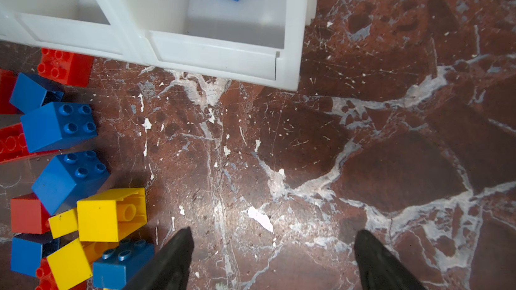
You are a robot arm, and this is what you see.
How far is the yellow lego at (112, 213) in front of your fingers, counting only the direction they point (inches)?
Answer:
2.4 inches in the pointing direction.
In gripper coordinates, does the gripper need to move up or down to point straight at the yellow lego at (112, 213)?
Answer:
To aim directly at the yellow lego at (112, 213), the end effector must shift, in its own frame, down.
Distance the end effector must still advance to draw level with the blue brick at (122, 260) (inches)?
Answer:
Estimated 1.8 inches.
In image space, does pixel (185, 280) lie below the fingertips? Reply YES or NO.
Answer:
YES.
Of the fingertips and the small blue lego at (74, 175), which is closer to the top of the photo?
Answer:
The small blue lego at (74, 175) is closer to the top edge than the fingertips.
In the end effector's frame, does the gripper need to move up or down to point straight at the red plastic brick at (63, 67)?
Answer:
It's up in the gripper's frame.
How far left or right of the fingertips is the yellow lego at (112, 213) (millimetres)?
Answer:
Close to 127 millimetres to the left.
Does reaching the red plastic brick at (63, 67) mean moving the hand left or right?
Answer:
I'm going with left.
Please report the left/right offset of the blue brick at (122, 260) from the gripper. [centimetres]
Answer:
12.1 centimetres to the left, roughly.
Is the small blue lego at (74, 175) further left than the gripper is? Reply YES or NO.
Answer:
YES
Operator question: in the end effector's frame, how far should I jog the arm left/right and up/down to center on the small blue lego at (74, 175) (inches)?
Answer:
Move 6.6 inches to the left and 1.5 inches down.
